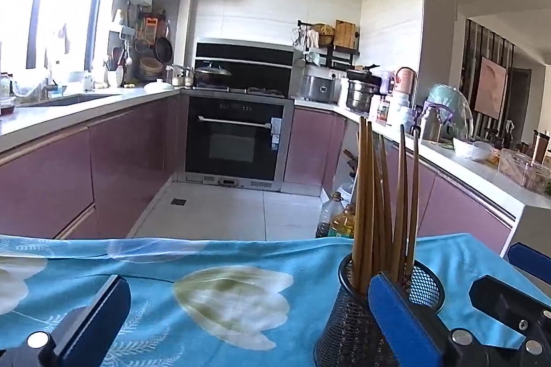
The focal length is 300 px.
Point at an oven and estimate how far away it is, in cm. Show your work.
Location: (236, 136)
Edge pixels: (185, 134), (288, 145)
Apparent span = √((288 − 185)² + (145 − 134)²) = 104 px
Actual span ≈ 83.0 cm
Distance = focal length × actual span / apparent span = 300 × 83.0 / 104 = 239.4 cm
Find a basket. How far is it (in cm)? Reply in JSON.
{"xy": [354, 358], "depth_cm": 19.4}
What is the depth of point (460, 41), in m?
2.453
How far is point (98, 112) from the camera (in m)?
1.010
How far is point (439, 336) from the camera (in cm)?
6.7
